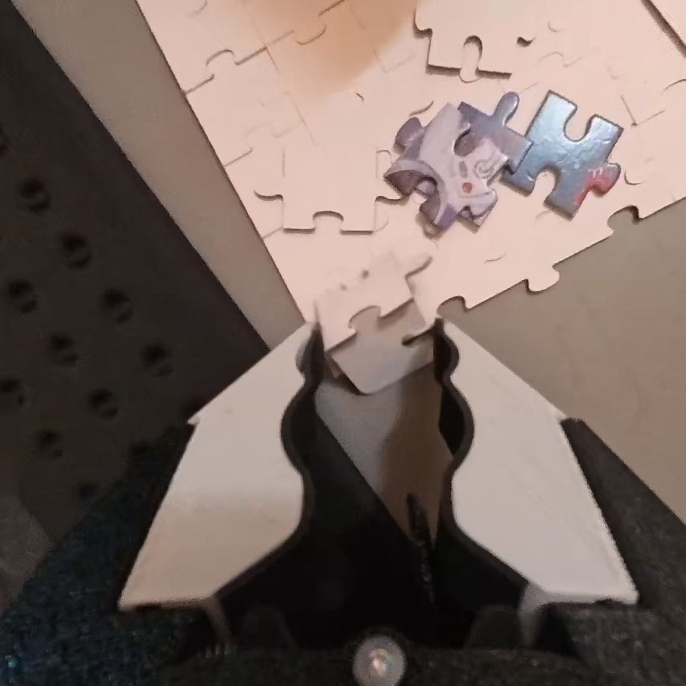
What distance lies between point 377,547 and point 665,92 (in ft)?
0.563

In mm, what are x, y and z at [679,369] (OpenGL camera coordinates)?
(111, -10, -139)

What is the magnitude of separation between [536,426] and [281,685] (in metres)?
0.064

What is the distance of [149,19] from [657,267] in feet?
0.615

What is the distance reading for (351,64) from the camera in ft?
0.516

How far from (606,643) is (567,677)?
0.010 m

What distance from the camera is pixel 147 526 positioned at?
0.073 metres

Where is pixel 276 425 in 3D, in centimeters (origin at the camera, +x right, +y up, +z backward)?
(-1.3, -1.7, -9.3)

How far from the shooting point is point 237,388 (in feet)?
0.345

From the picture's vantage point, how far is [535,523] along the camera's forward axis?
68 mm

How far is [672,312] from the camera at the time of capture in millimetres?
140

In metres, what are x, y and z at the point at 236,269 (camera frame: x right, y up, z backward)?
(-0.036, 0.024, -0.166)

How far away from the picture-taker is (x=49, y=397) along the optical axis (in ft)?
0.510

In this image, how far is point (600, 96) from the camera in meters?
0.143

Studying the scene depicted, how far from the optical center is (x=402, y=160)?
15.4 centimetres

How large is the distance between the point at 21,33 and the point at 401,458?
0.190 metres

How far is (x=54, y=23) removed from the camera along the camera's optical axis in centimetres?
17.5
